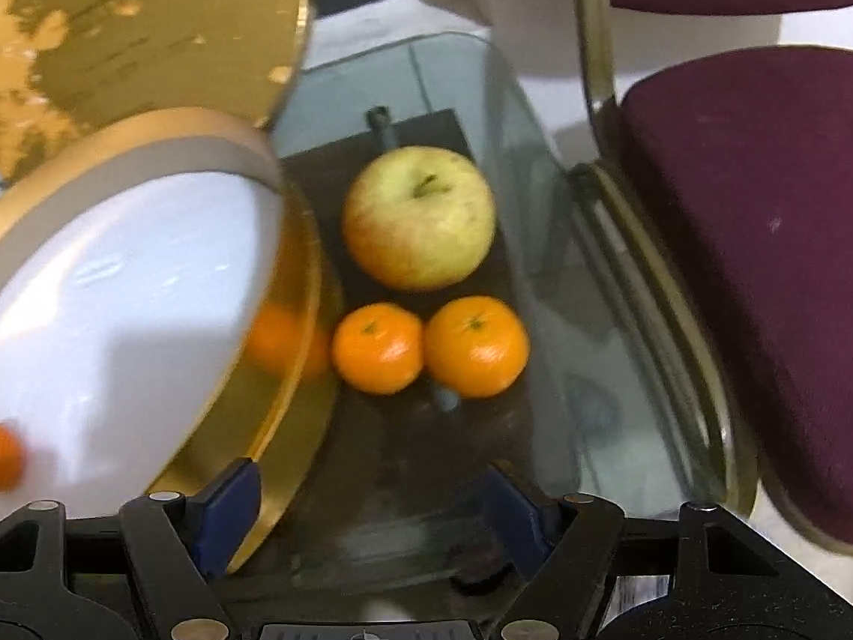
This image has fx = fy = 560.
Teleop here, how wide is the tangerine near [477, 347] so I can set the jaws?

0.047 meters, roughly.

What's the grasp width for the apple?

Maybe 0.078 meters.

